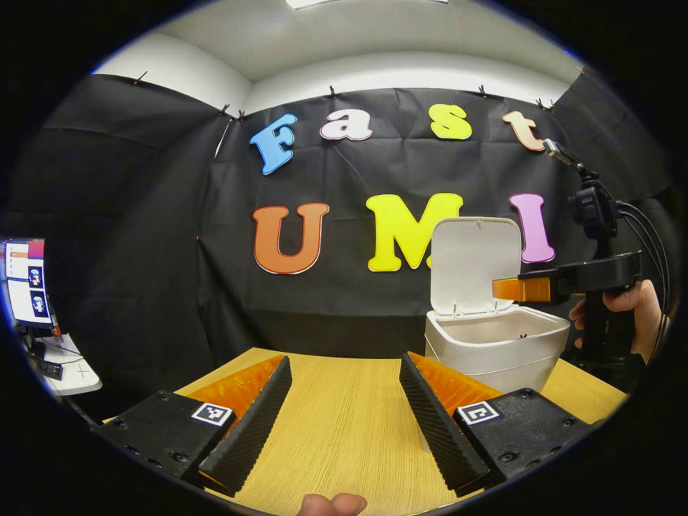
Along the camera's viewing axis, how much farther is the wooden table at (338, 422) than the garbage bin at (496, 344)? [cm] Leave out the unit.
17.4
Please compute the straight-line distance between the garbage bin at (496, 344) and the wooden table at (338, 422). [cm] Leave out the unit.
38.5
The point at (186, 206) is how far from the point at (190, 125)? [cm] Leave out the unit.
49.3
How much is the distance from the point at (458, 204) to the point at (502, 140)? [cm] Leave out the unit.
46.7
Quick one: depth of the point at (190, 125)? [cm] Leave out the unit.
74.7
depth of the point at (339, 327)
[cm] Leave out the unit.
74.9
